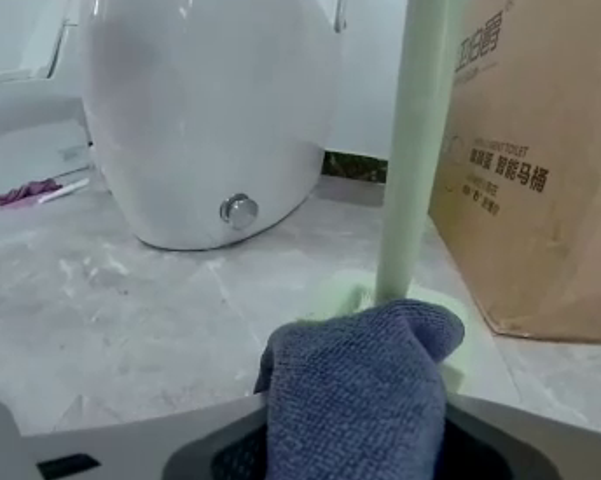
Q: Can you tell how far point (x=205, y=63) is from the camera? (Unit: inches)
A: 11.3
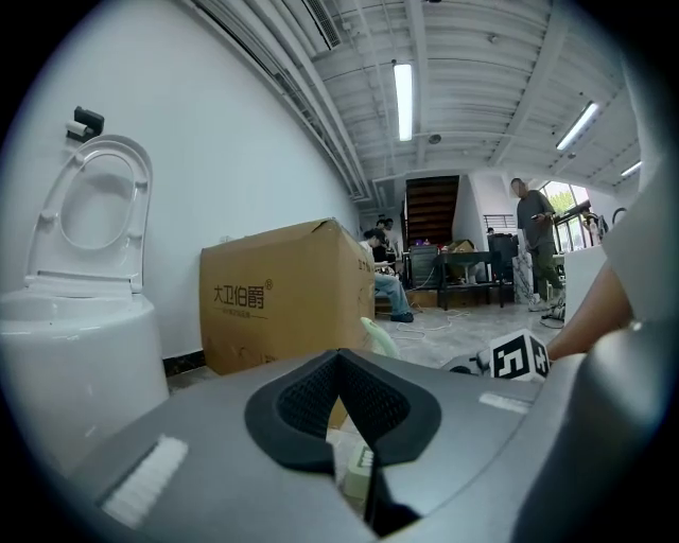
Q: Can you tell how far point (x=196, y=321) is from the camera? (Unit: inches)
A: 26.1
